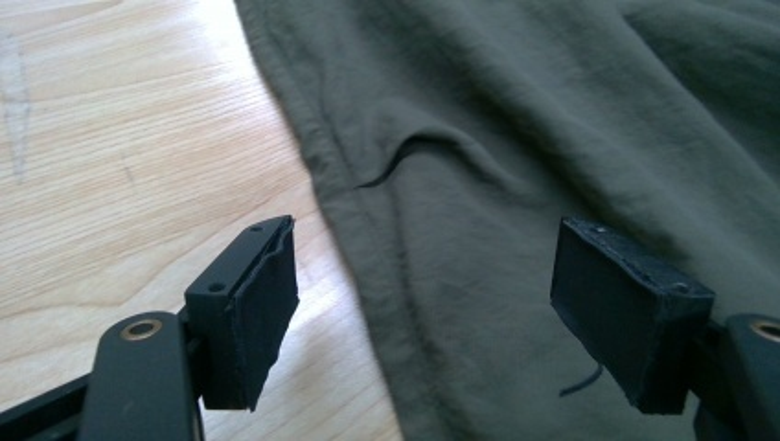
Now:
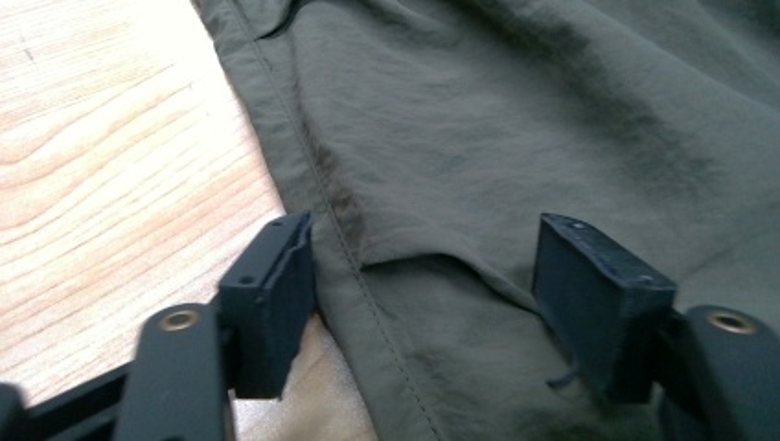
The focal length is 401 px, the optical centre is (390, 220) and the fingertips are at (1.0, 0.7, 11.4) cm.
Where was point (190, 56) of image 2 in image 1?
[284, 191]
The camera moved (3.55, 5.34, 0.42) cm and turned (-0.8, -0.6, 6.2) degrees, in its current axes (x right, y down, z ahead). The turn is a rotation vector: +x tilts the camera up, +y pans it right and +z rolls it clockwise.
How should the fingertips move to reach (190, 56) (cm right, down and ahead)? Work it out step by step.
Match in image 1: (284, 191)
Lens distortion: small
Corrected for the turn = (284, 191) rotated by (0.8, 0.6, -6.2) degrees = (286, 197)
Parallax in y = 197 - 56 = 141 px
Pixels from centre = 197 - 220 = -23 px
Depth = (focal length * move down - pixels from centre * move ahead) / parallax = (401 * 5.34 - (-23) * 0.42) / 141 = (2141.34 - (-9.66)) / 141 = 2151 / 141 = 15.3 cm
Right of the camera = (x - centre x) * depth / focal length = (190 - 390) * 15.3 / 401 = -7.6 cm
Down from the camera = (y - centre y) * depth / focal length = (56 - 220) * 15.3 / 401 = -6.3 cm
Offset = (right, down, depth) - fingertips = (-7.6, -6.3, 15.3) - (1.0, 0.7, 11.4) = (-8.6, -7.0, 3.9) cm
Would closing now pinch that exact spot? no
